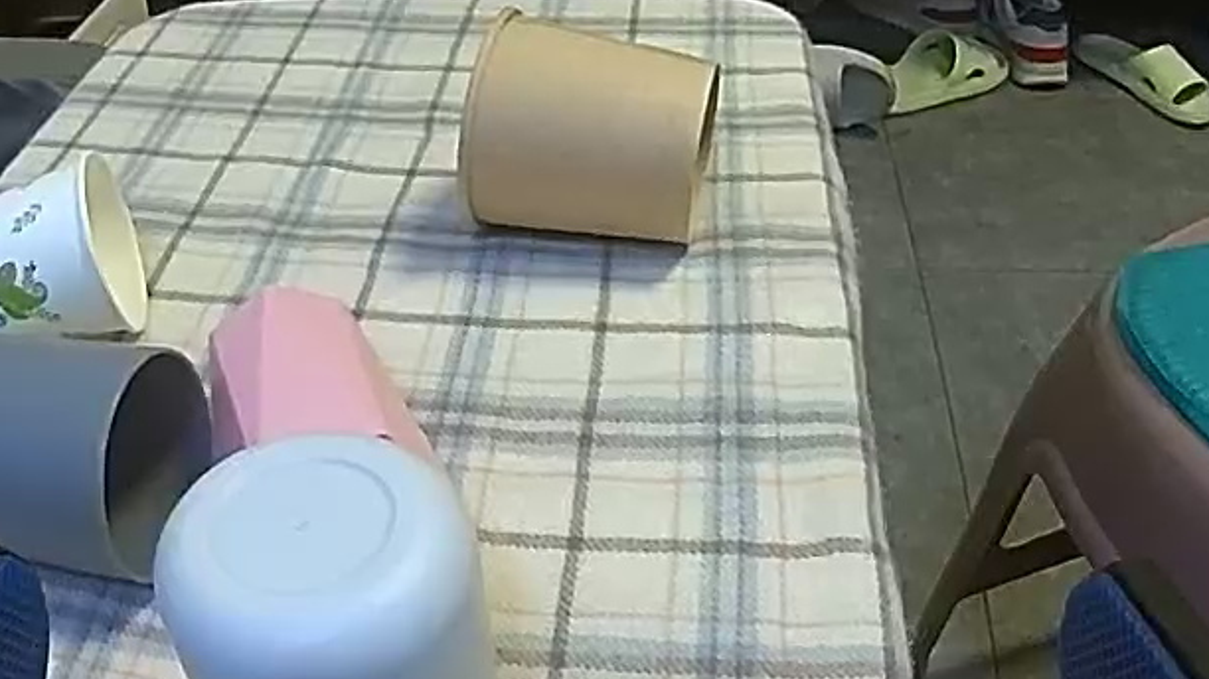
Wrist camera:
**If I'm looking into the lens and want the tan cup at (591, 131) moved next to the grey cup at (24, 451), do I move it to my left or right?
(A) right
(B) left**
A

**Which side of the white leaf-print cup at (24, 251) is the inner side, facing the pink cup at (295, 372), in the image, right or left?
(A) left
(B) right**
B

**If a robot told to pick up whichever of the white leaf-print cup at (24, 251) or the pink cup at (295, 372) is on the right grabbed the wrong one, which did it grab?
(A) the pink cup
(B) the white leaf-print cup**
B

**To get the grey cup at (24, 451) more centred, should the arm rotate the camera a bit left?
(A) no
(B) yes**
B

